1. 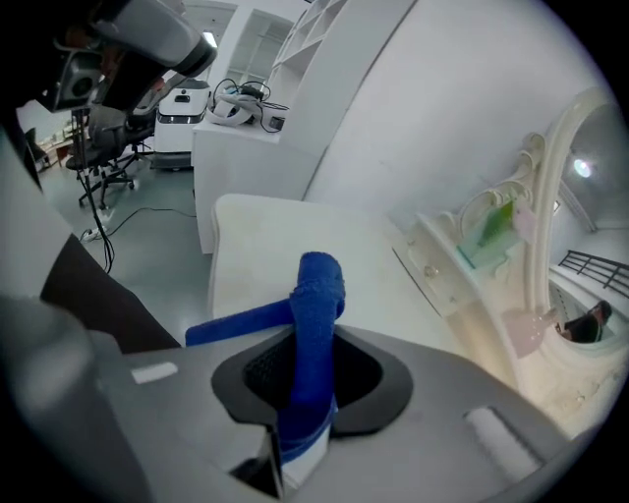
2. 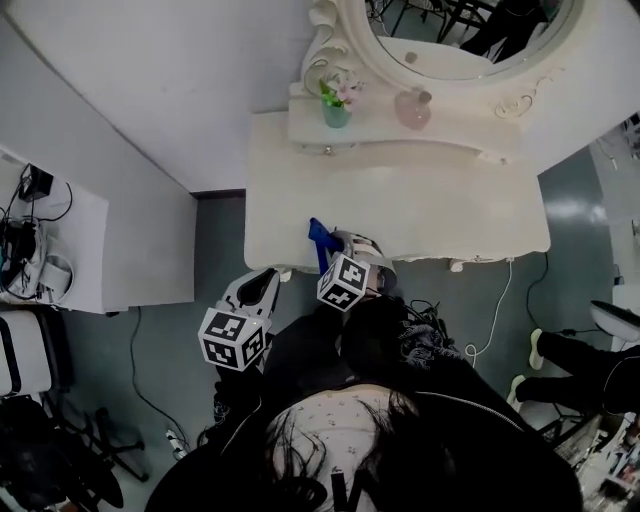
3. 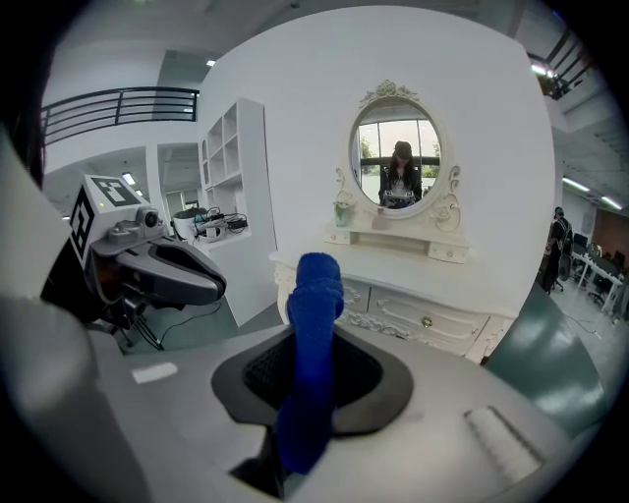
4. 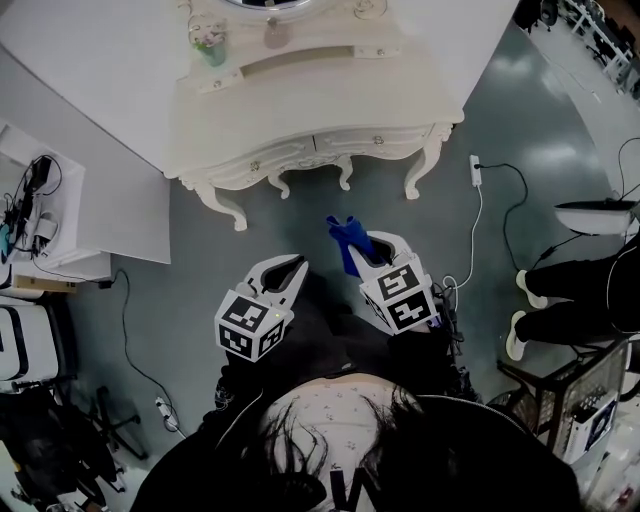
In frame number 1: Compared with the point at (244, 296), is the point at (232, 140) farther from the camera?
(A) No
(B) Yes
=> B
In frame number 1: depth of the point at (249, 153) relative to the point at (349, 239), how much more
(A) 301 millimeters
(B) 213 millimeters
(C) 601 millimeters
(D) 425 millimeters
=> A
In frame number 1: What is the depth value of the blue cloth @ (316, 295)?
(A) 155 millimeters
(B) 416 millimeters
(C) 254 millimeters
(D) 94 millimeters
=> D
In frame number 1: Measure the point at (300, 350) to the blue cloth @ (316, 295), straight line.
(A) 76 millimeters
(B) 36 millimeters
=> B
